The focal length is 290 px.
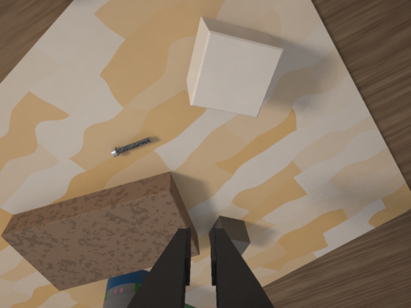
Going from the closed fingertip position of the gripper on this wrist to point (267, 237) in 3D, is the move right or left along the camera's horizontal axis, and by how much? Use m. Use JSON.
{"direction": "right", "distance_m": 0.061}

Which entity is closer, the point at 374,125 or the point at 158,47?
the point at 158,47

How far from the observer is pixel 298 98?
0.193m

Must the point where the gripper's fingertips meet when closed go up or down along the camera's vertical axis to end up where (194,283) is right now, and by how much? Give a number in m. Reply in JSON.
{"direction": "down", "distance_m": 0.093}

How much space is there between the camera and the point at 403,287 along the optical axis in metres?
0.364

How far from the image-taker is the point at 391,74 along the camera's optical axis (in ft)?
0.633

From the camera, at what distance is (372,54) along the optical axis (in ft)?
0.603

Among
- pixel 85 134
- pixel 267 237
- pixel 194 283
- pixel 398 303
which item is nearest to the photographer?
pixel 85 134

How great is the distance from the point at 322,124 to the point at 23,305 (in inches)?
12.95

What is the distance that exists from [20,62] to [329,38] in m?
0.177

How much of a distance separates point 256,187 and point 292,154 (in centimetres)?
4.0

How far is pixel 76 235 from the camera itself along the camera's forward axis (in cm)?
21.2

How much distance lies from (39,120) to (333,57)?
186 millimetres

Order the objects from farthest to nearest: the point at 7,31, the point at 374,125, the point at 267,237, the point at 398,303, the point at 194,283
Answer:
the point at 398,303, the point at 194,283, the point at 267,237, the point at 374,125, the point at 7,31

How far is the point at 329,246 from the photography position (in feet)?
0.955

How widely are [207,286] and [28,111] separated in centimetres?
23.9

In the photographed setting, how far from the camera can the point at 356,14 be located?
0.554 feet

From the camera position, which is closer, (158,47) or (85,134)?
(158,47)

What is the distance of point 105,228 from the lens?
0.211 m

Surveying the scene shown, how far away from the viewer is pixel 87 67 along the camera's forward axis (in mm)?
166

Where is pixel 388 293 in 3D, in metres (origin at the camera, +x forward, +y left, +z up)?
(0.368, -0.232, -0.176)

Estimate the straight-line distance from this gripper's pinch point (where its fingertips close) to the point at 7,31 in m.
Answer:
0.149

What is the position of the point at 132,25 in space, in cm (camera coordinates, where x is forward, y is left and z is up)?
(15.6, 4.0, 6.9)

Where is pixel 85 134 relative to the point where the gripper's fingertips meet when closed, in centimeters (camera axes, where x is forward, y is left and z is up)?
(5.2, 7.6, 5.4)

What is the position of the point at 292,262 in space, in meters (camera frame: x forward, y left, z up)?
(0.301, -0.090, -0.113)

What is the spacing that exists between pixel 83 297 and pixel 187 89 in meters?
0.245

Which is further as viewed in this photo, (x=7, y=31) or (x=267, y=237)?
(x=267, y=237)
